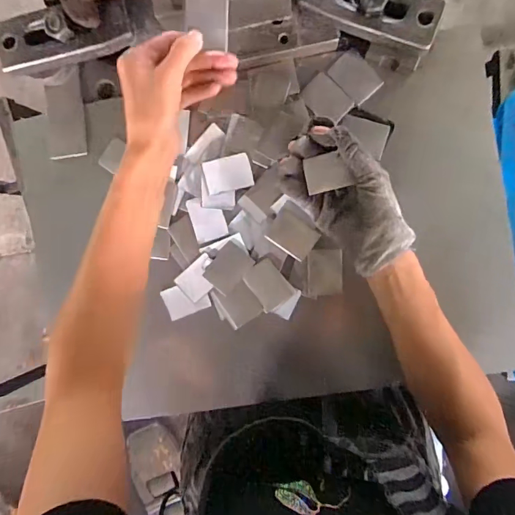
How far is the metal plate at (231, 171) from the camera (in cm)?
43.5
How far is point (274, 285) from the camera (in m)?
0.442
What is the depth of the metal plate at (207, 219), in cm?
44.5
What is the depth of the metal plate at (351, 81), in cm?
43.0
